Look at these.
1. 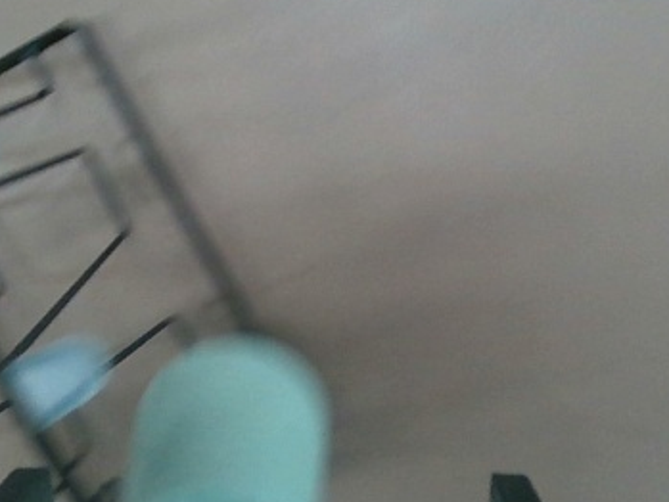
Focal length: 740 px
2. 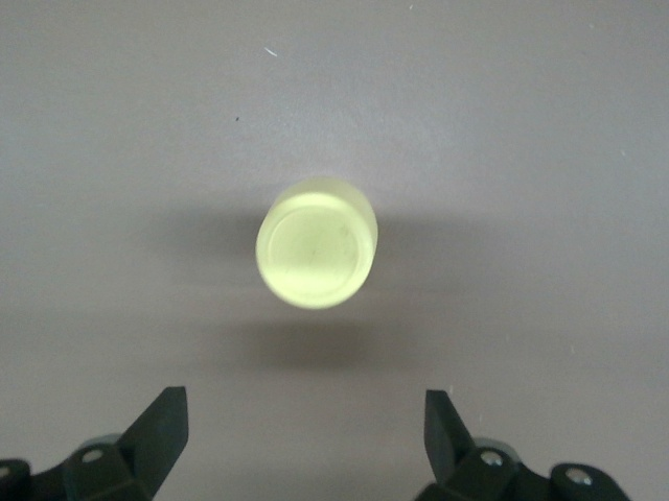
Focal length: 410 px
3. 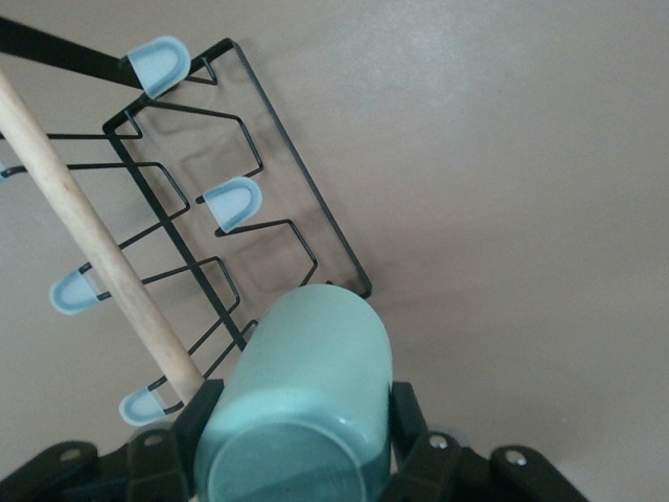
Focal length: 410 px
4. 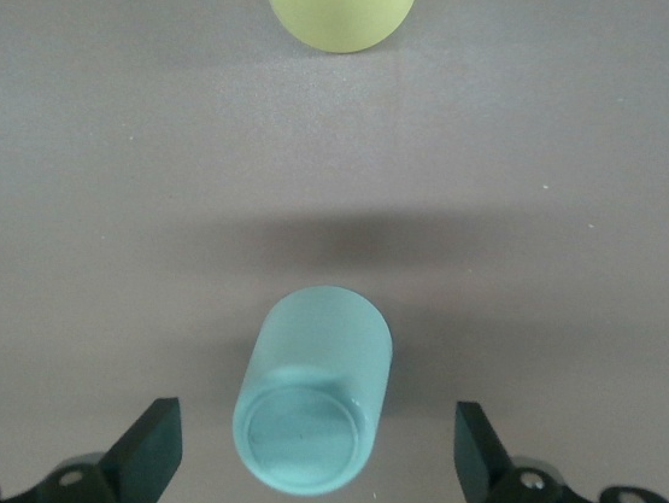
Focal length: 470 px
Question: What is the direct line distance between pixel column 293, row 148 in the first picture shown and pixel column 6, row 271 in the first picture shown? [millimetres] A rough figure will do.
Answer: Somewhere around 157 mm.

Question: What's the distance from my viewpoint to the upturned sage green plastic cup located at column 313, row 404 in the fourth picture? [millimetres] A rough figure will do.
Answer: About 178 mm from the camera.

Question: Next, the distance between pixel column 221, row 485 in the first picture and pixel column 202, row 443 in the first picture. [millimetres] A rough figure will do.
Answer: About 22 mm, straight-line.

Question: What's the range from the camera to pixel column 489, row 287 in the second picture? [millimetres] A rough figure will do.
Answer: I'd estimate 279 mm.

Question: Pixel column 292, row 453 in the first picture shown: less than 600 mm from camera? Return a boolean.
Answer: True

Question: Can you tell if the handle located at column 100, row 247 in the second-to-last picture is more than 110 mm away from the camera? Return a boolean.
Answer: True

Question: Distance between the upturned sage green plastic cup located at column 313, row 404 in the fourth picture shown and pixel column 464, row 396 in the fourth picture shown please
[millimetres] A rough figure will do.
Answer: It comes to 117 mm.

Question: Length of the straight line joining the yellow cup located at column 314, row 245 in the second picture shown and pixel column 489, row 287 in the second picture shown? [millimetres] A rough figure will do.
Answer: Roughly 149 mm in a straight line.

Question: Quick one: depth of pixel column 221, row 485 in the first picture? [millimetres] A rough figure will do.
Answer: Somewhere near 239 mm.

